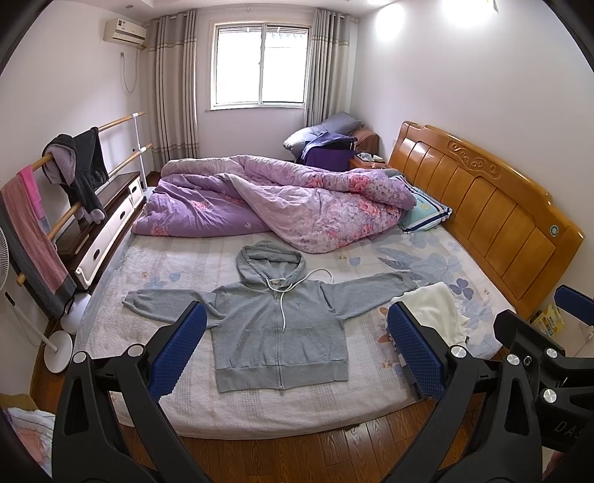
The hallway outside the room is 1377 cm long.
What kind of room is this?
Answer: It is a bedroom with a wooden floor.
From this vantage point, how far off is the rumpled purple quilt at (267, 197) (mm)? Format: JSON
Answer: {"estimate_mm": 1182}
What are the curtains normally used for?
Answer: Blocking light and giving privacy
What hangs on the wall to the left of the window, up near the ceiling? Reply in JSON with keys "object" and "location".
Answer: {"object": "air conditioner", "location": "on the wall, left of the window, near the ceiling"}
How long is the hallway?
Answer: The hallway is 1377 cm long.
